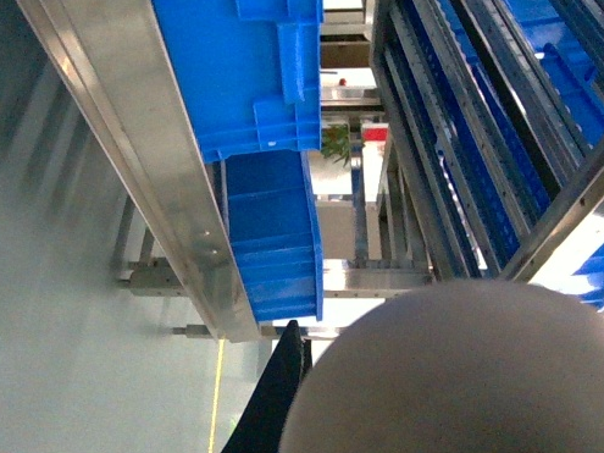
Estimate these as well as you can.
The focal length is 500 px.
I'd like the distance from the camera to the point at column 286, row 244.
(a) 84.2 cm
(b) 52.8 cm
(a) 84.2 cm
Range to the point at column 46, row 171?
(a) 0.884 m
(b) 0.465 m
(a) 0.884 m
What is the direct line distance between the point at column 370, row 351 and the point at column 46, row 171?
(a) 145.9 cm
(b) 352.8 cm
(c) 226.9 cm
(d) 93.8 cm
(d) 93.8 cm
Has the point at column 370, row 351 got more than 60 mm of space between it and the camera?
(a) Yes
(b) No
(a) Yes
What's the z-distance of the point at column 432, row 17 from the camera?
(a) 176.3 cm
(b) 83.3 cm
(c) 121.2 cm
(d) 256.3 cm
(c) 121.2 cm
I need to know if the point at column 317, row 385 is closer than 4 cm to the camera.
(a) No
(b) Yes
(a) No
